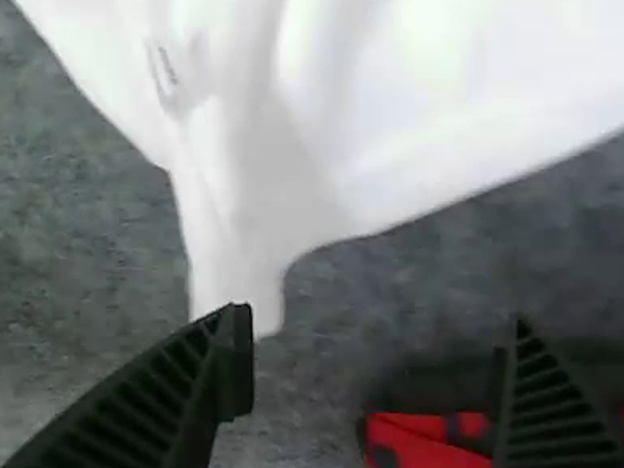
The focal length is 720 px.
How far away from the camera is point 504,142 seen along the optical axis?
187 millimetres

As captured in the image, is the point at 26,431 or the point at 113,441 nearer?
the point at 113,441

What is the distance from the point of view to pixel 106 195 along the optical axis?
0.686 ft

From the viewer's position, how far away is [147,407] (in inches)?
4.10

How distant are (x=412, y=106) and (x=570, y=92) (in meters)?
0.039

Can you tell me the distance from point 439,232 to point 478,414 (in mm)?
52

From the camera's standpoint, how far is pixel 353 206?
0.201m

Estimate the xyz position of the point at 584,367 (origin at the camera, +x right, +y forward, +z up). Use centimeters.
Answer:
(8.1, 21.8, -3.9)

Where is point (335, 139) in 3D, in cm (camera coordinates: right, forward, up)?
(0.6, 19.1, 2.5)

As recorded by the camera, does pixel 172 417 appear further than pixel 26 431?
No

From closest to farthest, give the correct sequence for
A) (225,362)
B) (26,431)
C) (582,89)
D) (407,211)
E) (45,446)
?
(45,446)
(225,362)
(582,89)
(407,211)
(26,431)

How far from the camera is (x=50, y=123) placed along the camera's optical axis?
0.654 ft

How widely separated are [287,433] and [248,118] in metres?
0.116

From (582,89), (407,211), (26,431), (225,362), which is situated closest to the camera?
(225,362)

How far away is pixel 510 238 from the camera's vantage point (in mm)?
206

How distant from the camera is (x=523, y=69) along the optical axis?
0.585 ft

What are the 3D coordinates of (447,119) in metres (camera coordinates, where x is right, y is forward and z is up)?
(0.035, 0.186, 0.029)

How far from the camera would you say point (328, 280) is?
218mm

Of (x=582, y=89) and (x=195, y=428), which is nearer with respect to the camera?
(x=195, y=428)

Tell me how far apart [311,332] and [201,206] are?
0.182 ft

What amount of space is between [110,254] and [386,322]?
0.087 metres

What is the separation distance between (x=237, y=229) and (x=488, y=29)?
0.280 feet

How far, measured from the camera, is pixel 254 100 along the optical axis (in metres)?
0.187
